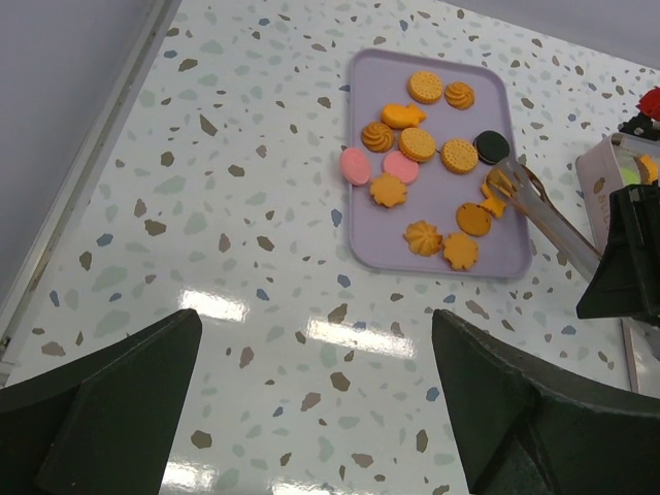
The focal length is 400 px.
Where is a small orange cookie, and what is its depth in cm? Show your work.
Position in the image: (388, 191)
Endpoints: (371, 183), (405, 198)
Apparent size = sqrt((405 - 371)**2 + (198 - 183)**2) = 37 px
Real size ~ 4.2 cm
Distance from the camera = focal length * real size / apparent size = 400 * 4.2 / 37 = 45.4 cm
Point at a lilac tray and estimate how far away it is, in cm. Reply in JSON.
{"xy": [382, 72], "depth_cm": 53.8}
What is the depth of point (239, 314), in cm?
39.8
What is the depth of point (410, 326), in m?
0.427
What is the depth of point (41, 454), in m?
0.067
